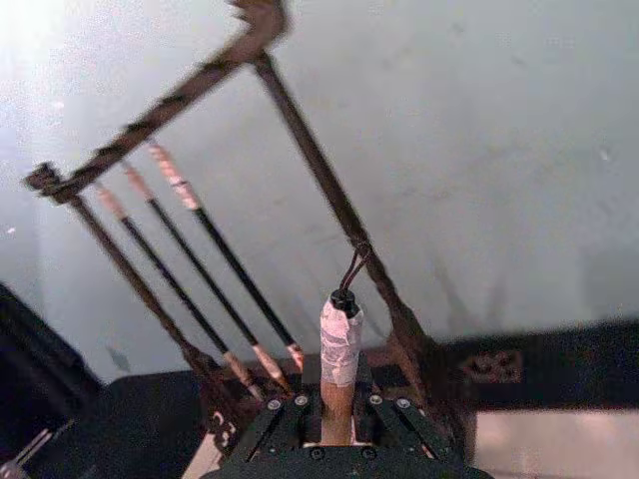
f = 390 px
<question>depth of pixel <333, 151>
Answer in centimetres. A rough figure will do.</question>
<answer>Looks like 37 centimetres.</answer>
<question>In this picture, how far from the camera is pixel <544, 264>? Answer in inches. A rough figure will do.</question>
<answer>Somewhere near 14 inches.</answer>
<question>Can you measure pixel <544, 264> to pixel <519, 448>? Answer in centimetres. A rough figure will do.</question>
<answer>I'd say 15 centimetres.</answer>
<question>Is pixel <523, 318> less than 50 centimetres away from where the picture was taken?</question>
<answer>yep</answer>
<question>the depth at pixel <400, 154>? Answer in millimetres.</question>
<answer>I'd estimate 346 millimetres.</answer>
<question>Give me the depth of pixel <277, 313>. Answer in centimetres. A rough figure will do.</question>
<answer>I'd estimate 54 centimetres.</answer>
